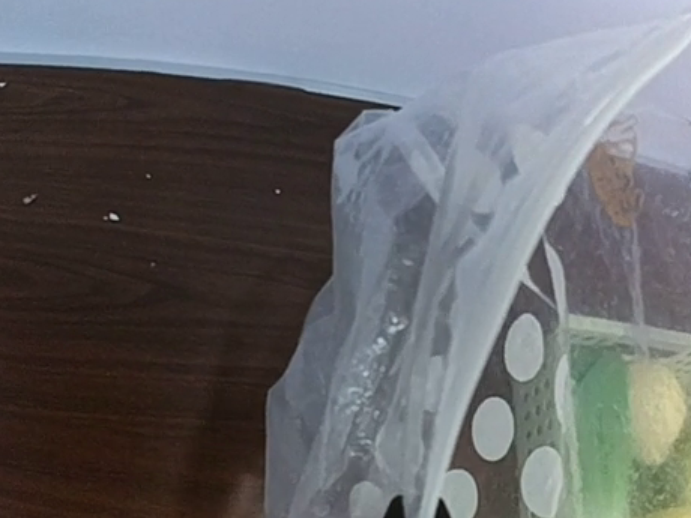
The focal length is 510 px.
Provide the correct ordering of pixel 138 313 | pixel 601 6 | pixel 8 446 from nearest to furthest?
pixel 8 446 → pixel 138 313 → pixel 601 6

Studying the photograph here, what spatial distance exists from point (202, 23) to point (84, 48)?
0.133 metres

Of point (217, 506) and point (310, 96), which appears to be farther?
point (310, 96)

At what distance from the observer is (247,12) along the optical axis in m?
0.442

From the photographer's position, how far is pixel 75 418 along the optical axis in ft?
0.952

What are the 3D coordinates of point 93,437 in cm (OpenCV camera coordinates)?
(-16.5, 11.3, 28.8)

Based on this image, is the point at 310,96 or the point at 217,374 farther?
the point at 310,96

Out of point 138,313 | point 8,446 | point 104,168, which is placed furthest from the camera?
point 104,168

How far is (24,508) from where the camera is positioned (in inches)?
9.88

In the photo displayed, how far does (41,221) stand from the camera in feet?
1.155

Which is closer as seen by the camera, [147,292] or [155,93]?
[147,292]

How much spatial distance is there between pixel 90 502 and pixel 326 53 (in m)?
0.446

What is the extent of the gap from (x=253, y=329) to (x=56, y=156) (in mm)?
231

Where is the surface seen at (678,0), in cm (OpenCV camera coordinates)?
(35.2, -28.5, 41.3)

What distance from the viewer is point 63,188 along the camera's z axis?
37.2cm

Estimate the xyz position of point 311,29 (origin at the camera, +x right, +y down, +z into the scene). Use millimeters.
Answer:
(-38, -225, 463)

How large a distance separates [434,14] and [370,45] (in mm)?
73

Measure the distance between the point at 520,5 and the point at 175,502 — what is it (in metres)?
0.517

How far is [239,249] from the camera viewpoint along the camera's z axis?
0.386 m

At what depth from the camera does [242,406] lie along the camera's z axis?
0.325 metres

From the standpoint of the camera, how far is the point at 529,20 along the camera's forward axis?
0.455 m

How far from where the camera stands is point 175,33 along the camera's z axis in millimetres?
454

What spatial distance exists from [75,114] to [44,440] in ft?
0.934
